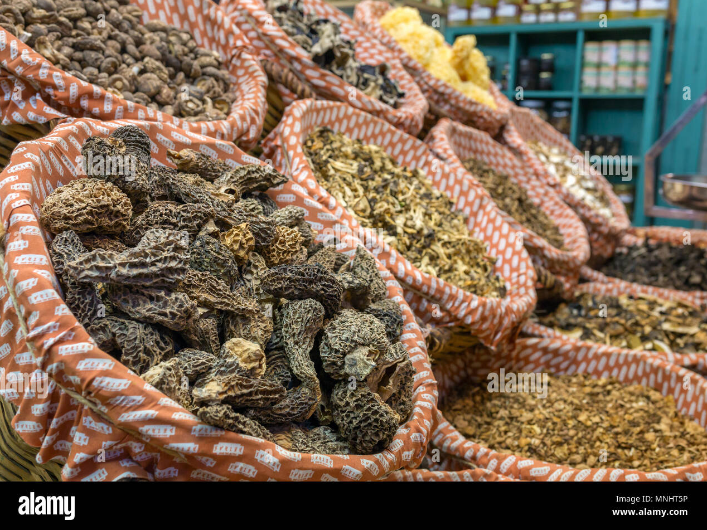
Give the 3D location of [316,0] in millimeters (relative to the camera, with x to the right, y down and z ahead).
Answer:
(-153, -1094, 2421)

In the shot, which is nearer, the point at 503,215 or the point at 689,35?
the point at 503,215

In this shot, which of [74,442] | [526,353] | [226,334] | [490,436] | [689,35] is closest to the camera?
[74,442]

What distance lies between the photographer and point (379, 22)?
2728 millimetres

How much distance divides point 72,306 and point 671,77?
4.93 meters

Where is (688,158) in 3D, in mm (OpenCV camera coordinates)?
(2631, -837, 4607)

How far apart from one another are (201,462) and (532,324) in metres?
1.48

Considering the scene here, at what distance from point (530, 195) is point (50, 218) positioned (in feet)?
7.24

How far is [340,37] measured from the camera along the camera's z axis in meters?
2.10

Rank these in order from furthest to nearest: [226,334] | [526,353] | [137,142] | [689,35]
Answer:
[689,35], [526,353], [137,142], [226,334]

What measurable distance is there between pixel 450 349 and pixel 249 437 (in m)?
0.95

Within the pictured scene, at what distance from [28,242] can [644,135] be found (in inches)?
182

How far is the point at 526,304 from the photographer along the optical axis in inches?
65.3

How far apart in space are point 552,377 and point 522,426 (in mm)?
321

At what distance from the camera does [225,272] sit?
991 mm

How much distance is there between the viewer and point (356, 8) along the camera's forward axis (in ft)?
9.33

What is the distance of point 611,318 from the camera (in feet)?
6.89

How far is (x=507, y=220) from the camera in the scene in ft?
6.75

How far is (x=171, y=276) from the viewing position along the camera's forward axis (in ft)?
2.90

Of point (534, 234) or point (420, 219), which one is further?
point (534, 234)

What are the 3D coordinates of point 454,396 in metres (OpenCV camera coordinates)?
(0.29, 0.38, 1.71)

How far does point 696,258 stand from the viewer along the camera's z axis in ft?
8.74
